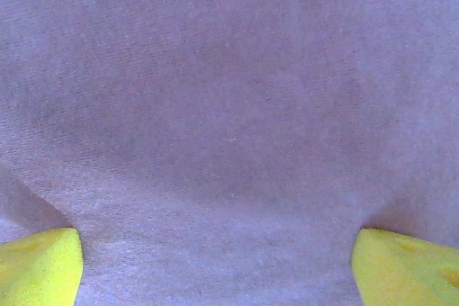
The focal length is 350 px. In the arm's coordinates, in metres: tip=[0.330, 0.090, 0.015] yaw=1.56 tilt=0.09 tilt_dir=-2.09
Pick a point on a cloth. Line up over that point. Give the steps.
Cloth: pixel (220, 85)
Spot straight below the gripper: (218, 244)
Offset right in the image ~ 0.001 m
Offset up in the image ~ 0.045 m
Image right, in the arm's axes = (cos(yaw), sin(yaw)) = (cos(1.56), sin(1.56)) = (0.011, 1.000)
Image up, in the arm's axes = (-sin(yaw), cos(yaw)) = (-1.000, 0.011)
Move = offset right * image right + offset up * image up = 0.001 * (0.011, 1.000) + 0.045 * (-1.000, 0.011) = (-0.045, 0.001) m
Goal = tip + move = (0.330, 0.090) + (-0.045, 0.001) = (0.285, 0.091) m
Distance to move = sqrt((-0.045)**2 + 0.001**2) = 0.045 m
Already lined up (within 0.02 m)? 0.045 >= 0.02, so no
